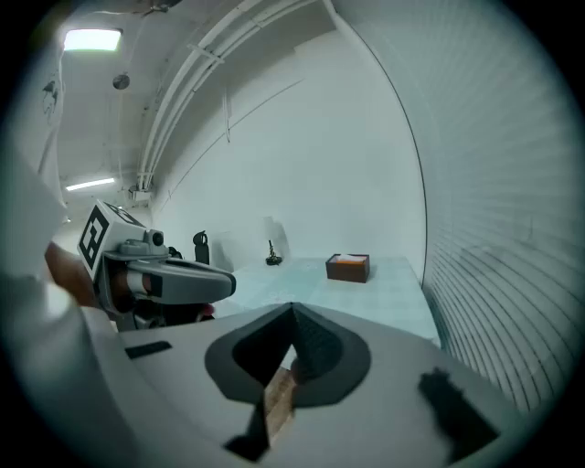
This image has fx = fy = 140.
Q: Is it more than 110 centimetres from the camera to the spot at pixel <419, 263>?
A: No
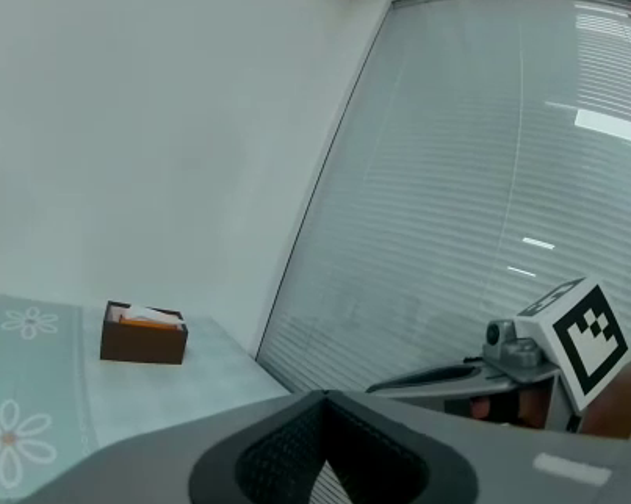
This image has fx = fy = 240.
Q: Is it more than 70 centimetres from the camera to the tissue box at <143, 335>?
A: No
